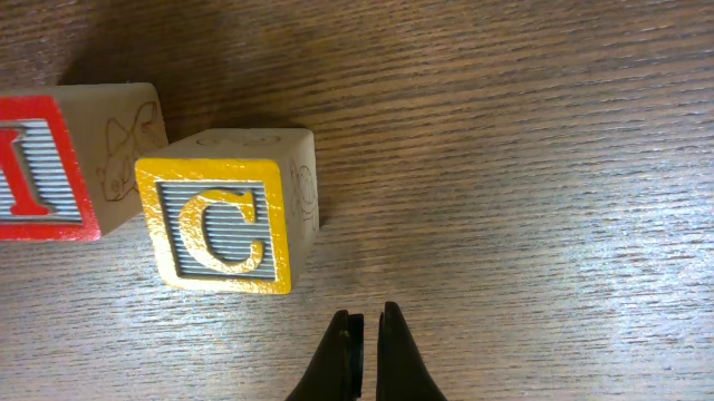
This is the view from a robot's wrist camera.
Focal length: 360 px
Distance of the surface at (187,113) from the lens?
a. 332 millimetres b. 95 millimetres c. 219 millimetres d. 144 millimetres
b

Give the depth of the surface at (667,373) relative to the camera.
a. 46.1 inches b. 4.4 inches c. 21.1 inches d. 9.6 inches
b

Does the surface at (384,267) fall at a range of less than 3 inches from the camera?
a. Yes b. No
b

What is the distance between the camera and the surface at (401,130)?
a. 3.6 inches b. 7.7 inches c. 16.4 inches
a

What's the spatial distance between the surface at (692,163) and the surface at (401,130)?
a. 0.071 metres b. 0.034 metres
a

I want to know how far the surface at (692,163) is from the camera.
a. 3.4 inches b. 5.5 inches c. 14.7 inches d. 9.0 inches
a

